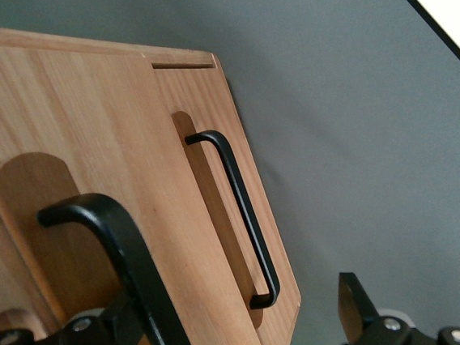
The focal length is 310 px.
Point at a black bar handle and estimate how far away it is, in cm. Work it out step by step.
Location: (94, 210)
Opposite edges: (68, 199), (186, 336)
Apparent size = √((186 − 68)² + (336 − 199)²) = 181 px
True size ≈ 7.3 cm
Distance = focal length × true size / apparent size = 310 × 7.3 / 181 = 12.5 cm
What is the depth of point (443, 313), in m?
0.38
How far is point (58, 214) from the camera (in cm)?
12.2
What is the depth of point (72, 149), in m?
0.15
